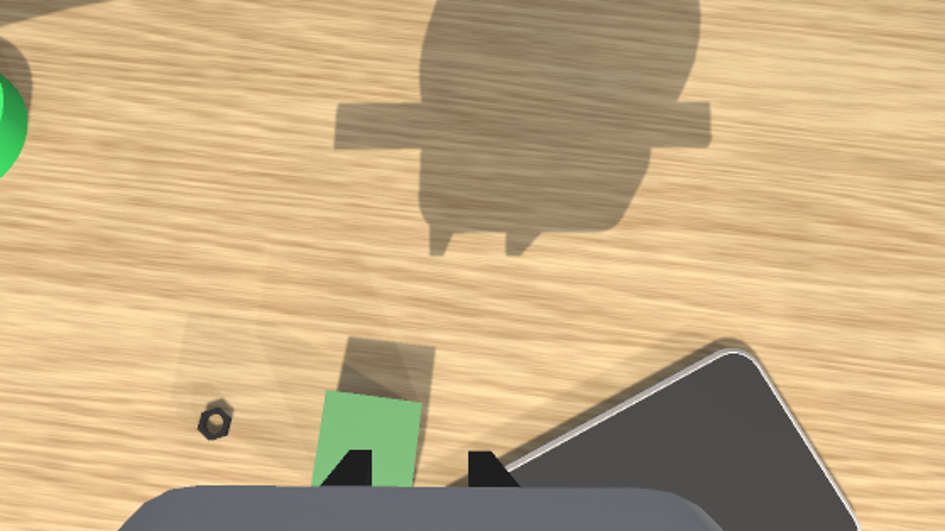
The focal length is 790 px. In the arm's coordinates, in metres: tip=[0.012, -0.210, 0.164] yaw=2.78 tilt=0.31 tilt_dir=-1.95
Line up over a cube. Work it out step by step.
Cube: at (369, 432)
Where the gripper would land: (418, 467)
Gap right in the picture ≈ -0.015 m
Gap up in the picture ≈ 0.010 m
Picture right, in the arm's axes = (cos(yaw), sin(yaw)) = (cos(2.78), sin(2.78)) = (-0.935, 0.354)
Picture up, in the arm's axes = (-sin(yaw), cos(yaw)) = (-0.354, -0.935)
Move = gap right × picture right + gap up × picture up = -0.015 × (-0.935, 0.354) + 0.010 × (-0.354, -0.935) = (0.010, -0.015) m
Target = tip + move = (0.012, -0.210) + (0.010, -0.015) = (0.022, -0.225) m
Length of the move = √(0.010² + (-0.015)²) = 0.018 m
Lined up before moving (within 0.02 m)? 0.018 < 0.02, so yes
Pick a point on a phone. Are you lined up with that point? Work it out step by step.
Phone: at (715, 464)
Where the gripper would land: (418, 467)
Gap right in the picture ≈ 0.096 m
Gap up in the picture ≈ 0.002 m
Picture right, in the arm's axes = (cos(yaw), sin(yaw)) = (cos(2.78), sin(2.78)) = (-0.935, 0.354)
Picture up, in the arm's axes = (-sin(yaw), cos(yaw)) = (-0.354, -0.935)
Move = gap right × picture right + gap up × picture up = 0.096 × (-0.935, 0.354) + 0.002 × (-0.354, -0.935) = (-0.090, 0.032) m
Target = tip + move = (0.012, -0.210) + (-0.090, 0.032) = (-0.078, -0.178) m
Length of the move = √((-0.090)² + 0.032²) = 0.096 m
Lined up (within 0.02 m)? 0.096 ≥ 0.02, so no
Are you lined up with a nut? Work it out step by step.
Nut: at (205, 420)
Where the gripper would land: (418, 467)
Gap right in the picture ≈ -0.072 m
Gap up in the picture ≈ 0.015 m
Picture right, in the arm's axes = (cos(yaw), sin(yaw)) = (cos(2.78), sin(2.78)) = (-0.935, 0.354)
Picture up, in the arm's axes = (-sin(yaw), cos(yaw)) = (-0.354, -0.935)
Move = gap right × picture right + gap up × picture up = -0.072 × (-0.935, 0.354) + 0.015 × (-0.354, -0.935) = (0.062, -0.040) m
Target = tip + move = (0.012, -0.210) + (0.062, -0.040) = (0.074, -0.250) m
Length of the move = √(0.062² + (-0.040)²) = 0.074 m
Lined up (within 0.02 m)? 0.074 ≥ 0.02, so no
